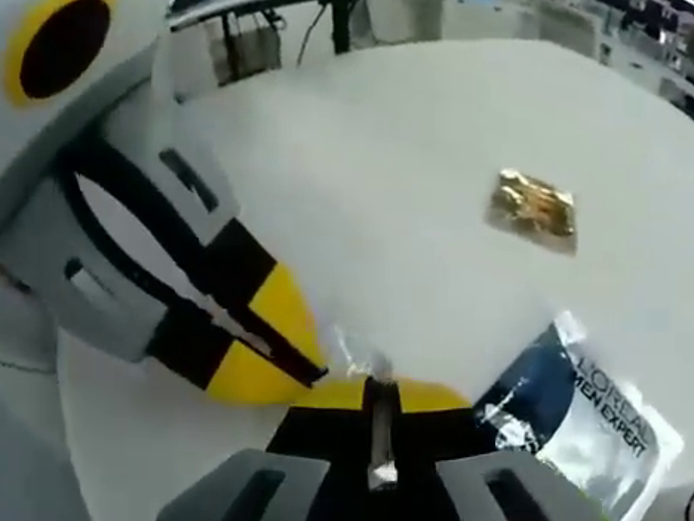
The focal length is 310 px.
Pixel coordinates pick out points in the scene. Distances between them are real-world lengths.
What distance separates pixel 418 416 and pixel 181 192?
99 mm

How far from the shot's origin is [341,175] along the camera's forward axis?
221mm

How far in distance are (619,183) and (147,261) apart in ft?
1.287

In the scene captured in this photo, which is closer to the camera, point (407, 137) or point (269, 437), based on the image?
point (269, 437)

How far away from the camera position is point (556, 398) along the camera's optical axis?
108 millimetres

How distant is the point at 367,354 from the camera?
13.8cm

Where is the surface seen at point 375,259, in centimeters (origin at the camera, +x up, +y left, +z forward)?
(0.1, -1.6, 17.2)

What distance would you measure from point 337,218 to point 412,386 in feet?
0.395

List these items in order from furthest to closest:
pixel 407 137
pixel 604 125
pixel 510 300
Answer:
pixel 604 125 > pixel 407 137 > pixel 510 300

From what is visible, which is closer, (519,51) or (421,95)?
(421,95)

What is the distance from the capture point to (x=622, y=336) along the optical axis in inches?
4.80

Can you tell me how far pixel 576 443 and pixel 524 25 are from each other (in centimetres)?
255.0

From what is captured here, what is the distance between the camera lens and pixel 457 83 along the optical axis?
1.107 ft

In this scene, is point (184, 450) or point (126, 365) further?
point (126, 365)

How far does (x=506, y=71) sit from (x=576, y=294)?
16.46 inches

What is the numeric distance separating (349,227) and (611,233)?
0.190 metres

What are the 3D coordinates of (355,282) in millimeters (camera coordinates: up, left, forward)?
(-12, -4, 163)

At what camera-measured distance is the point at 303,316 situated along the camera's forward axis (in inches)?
4.66

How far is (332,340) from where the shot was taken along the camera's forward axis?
0.471 feet

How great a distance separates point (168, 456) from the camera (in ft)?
0.355

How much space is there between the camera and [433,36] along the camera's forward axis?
7.722ft

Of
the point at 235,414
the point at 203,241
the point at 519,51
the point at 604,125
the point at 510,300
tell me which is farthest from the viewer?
the point at 519,51

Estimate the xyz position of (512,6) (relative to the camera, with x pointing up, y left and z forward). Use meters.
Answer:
(1.881, -1.170, 1.514)
